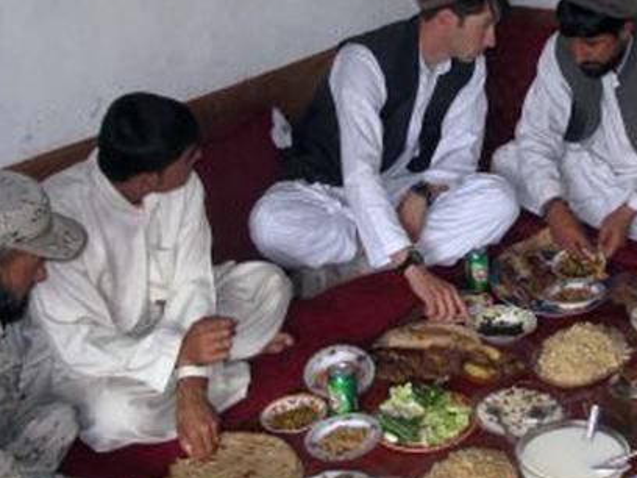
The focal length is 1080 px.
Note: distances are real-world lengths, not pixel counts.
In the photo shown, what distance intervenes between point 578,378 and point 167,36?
2.17 meters

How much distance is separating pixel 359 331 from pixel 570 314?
800 mm

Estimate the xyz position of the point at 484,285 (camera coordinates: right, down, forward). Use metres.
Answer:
(0.66, 0.19, 4.29)

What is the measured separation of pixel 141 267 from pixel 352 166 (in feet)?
3.45

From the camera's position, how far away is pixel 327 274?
4.54 metres

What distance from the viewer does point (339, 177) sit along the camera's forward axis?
4633mm

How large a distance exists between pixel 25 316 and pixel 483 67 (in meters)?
2.23

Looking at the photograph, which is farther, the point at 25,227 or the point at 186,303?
the point at 186,303

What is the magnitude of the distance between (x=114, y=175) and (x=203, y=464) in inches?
36.8

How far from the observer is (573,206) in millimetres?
4812

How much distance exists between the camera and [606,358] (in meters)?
3.63

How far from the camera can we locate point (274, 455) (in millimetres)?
3436

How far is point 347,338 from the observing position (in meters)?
4.08

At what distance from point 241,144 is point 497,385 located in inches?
60.3

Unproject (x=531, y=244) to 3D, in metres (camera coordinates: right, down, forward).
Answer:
(0.93, 0.03, 4.65)

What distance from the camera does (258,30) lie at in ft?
16.1

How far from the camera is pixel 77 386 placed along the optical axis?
359 centimetres

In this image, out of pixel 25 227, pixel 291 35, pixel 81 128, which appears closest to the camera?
pixel 25 227

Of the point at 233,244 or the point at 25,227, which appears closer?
the point at 25,227

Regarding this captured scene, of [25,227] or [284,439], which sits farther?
[284,439]

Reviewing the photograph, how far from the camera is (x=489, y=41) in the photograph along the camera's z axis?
14.4 feet

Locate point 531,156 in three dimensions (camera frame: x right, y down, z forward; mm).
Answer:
(953, -367, 4769)

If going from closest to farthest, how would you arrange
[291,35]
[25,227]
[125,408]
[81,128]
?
[25,227], [125,408], [81,128], [291,35]
